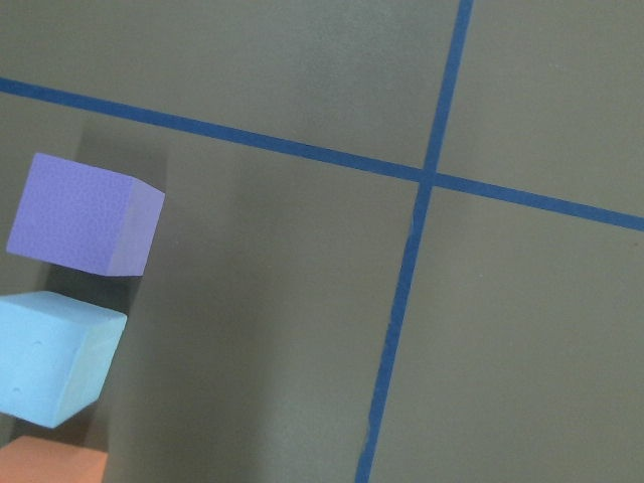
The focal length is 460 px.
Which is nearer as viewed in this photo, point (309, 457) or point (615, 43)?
point (309, 457)

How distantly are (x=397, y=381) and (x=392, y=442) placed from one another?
1.69 inches

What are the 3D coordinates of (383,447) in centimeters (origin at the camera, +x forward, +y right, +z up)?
(33.1, 4.4, -14.8)

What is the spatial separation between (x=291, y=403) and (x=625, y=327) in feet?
0.827

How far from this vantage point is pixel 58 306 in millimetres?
294

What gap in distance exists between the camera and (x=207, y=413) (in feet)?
1.074

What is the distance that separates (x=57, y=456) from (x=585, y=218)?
0.406 metres

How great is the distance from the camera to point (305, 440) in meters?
0.329

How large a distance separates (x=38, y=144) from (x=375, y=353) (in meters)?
0.284

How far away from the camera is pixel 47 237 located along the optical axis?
0.269 m

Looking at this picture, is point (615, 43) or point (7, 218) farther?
point (615, 43)

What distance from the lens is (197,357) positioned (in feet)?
1.079

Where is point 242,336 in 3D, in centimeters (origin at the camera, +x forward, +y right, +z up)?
(33.1, -5.7, -6.9)

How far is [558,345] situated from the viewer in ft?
1.116

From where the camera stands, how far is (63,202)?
0.887ft

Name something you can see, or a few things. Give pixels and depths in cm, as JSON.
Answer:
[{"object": "purple block", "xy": [86, 214], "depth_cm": 27.1}]

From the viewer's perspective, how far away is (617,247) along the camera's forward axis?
0.345 metres
